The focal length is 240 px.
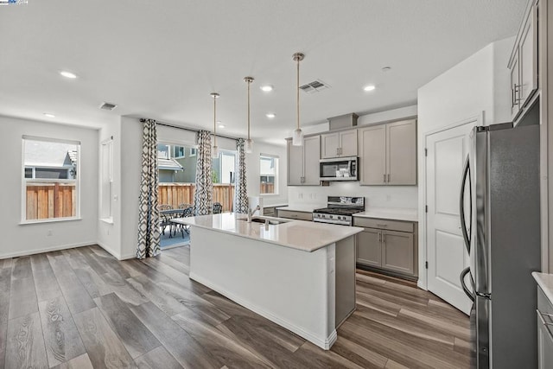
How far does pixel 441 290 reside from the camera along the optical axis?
114 inches

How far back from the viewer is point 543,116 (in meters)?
1.32

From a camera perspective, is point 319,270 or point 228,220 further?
point 228,220

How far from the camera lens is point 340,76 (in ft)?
9.43

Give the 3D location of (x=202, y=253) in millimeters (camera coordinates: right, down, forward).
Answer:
(-1038, 971, 3410)

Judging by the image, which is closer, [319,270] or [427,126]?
[319,270]

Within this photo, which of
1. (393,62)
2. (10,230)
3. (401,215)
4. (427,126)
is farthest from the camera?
(10,230)

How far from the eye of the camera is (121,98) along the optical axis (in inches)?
139

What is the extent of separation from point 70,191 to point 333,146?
5647 millimetres

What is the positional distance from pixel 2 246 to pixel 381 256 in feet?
21.7

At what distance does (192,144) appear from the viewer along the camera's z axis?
545 cm

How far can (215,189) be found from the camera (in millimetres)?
6613

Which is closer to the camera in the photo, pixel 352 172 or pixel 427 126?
pixel 427 126

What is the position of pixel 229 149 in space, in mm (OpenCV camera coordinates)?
(-1208, -886, 6227)

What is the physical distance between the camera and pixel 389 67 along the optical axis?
266 cm

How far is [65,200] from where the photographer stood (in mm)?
5211

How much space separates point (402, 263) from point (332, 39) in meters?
3.02

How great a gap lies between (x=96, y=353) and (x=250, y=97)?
3275 millimetres

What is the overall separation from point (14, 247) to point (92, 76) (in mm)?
4087

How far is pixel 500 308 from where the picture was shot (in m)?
1.41

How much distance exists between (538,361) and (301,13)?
8.39ft

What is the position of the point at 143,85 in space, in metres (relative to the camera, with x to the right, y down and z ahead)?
(-1.69, -1.27, 3.09)

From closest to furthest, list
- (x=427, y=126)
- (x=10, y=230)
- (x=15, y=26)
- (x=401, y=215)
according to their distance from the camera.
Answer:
1. (x=15, y=26)
2. (x=427, y=126)
3. (x=401, y=215)
4. (x=10, y=230)
